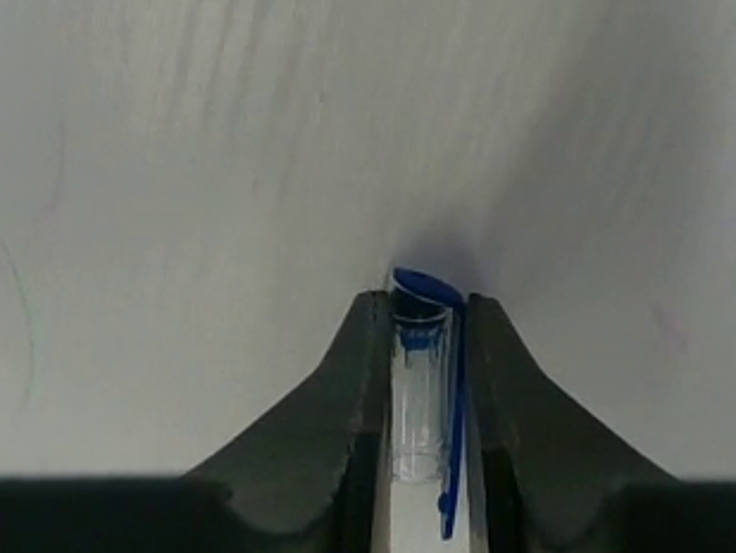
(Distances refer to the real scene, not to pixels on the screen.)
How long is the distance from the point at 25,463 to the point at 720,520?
6.74 inches

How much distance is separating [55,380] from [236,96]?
0.214 feet

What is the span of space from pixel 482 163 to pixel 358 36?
0.089ft

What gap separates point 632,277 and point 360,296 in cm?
4.3

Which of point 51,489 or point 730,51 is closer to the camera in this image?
point 51,489

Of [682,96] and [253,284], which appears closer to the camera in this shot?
[682,96]

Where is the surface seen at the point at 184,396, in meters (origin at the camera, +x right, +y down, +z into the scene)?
(-0.032, 0.021, 0.172)

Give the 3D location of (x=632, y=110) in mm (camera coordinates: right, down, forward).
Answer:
(40, -25, 137)

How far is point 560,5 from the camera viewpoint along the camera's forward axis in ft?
0.435

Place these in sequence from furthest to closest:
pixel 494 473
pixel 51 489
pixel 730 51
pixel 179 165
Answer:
pixel 179 165, pixel 730 51, pixel 494 473, pixel 51 489

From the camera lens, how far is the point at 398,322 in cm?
15.1

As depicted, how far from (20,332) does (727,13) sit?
131 millimetres

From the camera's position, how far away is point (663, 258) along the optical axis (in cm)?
14.5

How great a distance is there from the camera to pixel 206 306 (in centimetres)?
16.4

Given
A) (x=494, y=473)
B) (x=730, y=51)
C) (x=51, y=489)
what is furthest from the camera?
(x=730, y=51)

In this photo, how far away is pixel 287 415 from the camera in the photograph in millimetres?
99

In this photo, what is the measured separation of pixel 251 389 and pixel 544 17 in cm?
8.2

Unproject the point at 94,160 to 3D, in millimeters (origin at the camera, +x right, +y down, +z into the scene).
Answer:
(-45, -19, 157)

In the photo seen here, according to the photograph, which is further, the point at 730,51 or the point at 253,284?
the point at 253,284

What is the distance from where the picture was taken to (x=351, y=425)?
0.094m

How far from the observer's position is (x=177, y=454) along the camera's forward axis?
177 millimetres

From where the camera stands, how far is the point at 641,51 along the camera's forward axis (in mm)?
133

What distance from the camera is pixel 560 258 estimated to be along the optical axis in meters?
0.148
